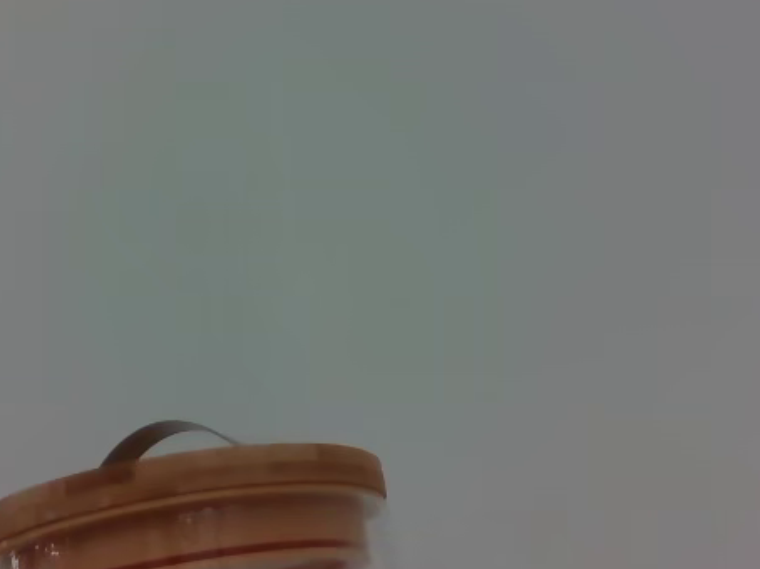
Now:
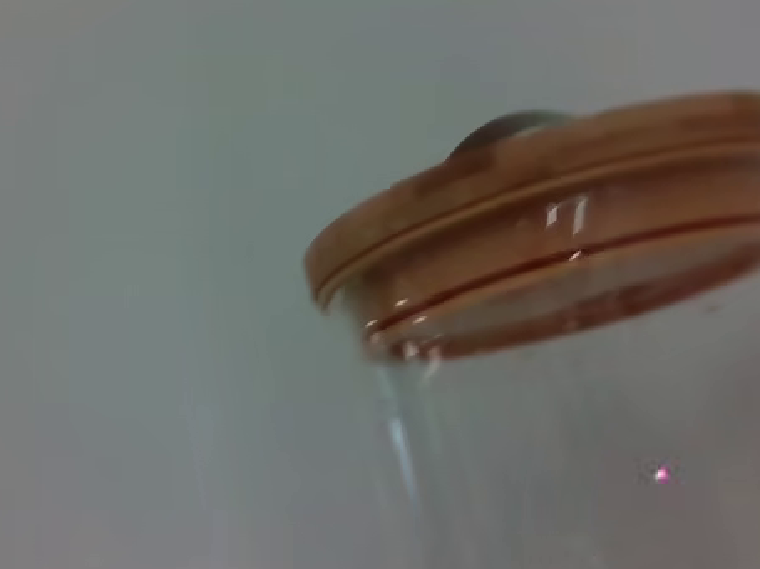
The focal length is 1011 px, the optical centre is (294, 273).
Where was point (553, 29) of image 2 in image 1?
[234, 339]
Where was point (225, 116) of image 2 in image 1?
out of view
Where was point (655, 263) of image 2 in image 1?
out of view
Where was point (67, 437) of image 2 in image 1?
out of view
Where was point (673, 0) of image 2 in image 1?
[326, 337]
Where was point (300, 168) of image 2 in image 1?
[2, 415]
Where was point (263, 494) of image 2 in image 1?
out of view
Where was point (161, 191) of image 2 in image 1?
out of view
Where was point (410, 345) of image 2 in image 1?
out of view
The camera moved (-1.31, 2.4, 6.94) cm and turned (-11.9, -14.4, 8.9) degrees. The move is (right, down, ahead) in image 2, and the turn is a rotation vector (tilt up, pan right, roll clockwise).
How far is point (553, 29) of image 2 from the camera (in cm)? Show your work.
Same point in image 1: (234, 339)
Lens distortion: small
Without the rotation = (234, 339) rotated by (11.9, 14.4, -8.9) degrees = (486, 115)
Disparity in y = 115 - 29 = 86 px
Pixels from centre = 115 - 273 = -158 px
Depth = (focal length × move down - pixels from centre × move ahead) / disparity = (1011 × 2.4 - (-158) × 6.94) / 86 = (2426.4 - (-1096.52)) / 86 = 3522.92 / 86 = 41.0 cm
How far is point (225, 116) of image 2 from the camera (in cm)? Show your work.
Same point in image 1: out of view, so can't triangulate
Estimated depth ≈ 51.8 cm
